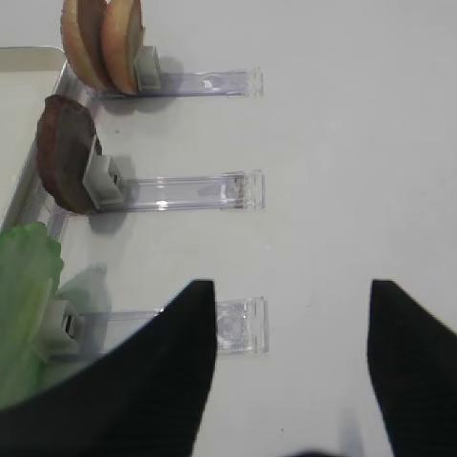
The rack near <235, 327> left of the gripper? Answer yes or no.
yes
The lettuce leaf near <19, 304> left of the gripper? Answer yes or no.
yes
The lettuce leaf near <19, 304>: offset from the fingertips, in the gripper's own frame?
Move the gripper 15.9 centimetres to the left, 8.2 centimetres down and 13.3 centimetres forward.
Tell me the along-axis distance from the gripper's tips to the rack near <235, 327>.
Close to 17.8 centimetres.
